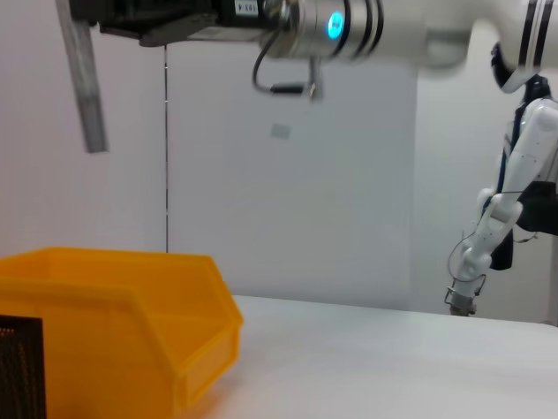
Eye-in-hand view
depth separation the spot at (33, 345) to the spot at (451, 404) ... 14.0 centimetres
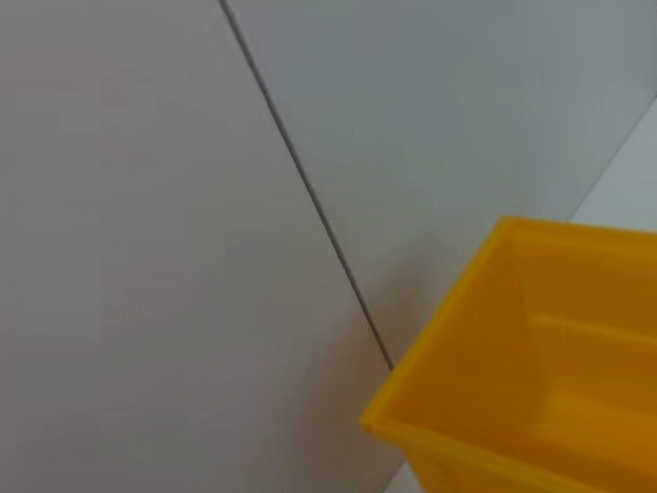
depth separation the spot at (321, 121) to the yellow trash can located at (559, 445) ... 5.8 centimetres
